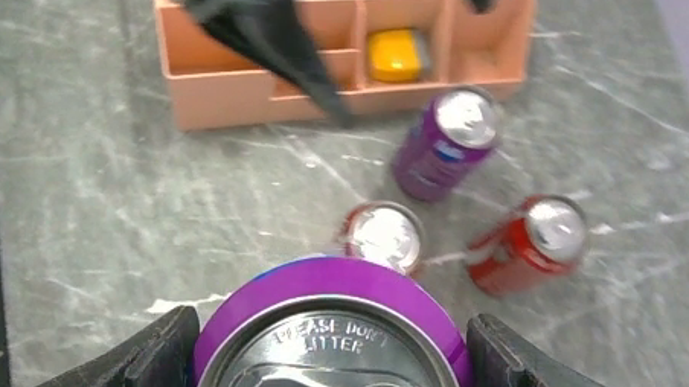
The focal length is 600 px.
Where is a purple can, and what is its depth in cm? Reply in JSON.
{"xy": [453, 136], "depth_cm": 45.2}
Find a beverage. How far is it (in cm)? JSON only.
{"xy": [538, 246], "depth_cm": 44.5}
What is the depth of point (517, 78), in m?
0.577
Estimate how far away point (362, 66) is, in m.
0.524
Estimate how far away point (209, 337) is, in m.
0.125
